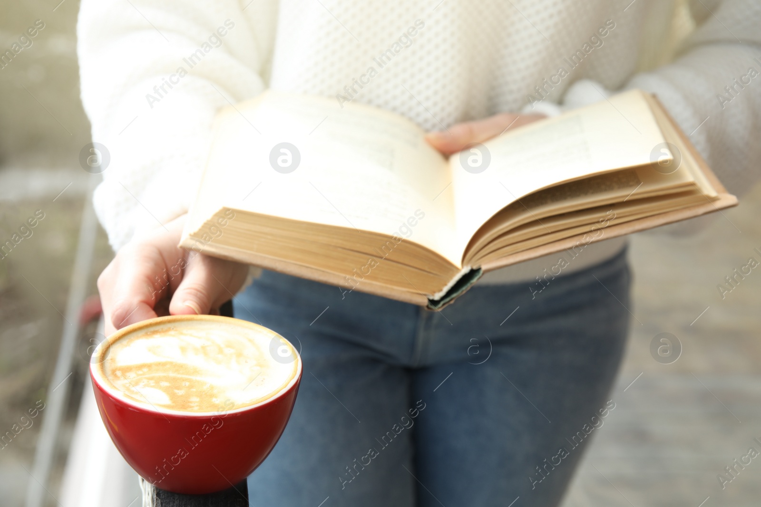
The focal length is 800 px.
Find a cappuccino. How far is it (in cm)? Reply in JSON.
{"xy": [197, 364], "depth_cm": 36.8}
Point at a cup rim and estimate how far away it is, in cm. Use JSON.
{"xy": [172, 412], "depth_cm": 32.2}
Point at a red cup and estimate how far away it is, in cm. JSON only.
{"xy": [192, 433], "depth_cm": 32.4}
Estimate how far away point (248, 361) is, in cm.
37.4
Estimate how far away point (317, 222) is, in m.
0.43
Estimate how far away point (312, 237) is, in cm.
43.4
